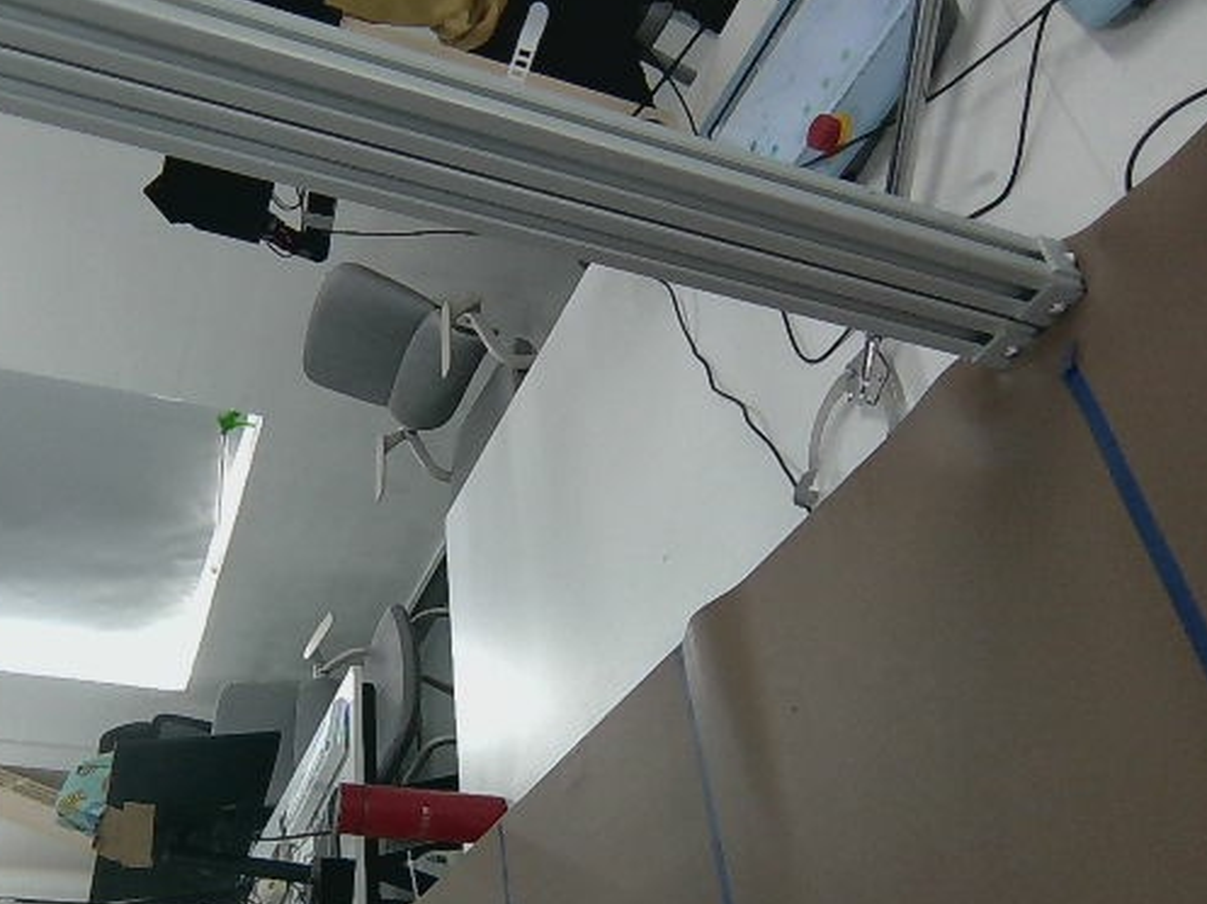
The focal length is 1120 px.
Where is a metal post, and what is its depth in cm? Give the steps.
Location: (173, 66)
Edges: (369, 202), (408, 49)
Span in pixels = √((408 − 369)² + (202 − 49)²) = 158 px
Real span ≈ 6.4 cm
Depth = focal length × real span ÷ span in pixels = 1120 × 6.4 ÷ 158 = 45.4 cm
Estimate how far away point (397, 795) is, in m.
1.440
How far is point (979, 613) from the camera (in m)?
0.606
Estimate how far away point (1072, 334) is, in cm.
57.1
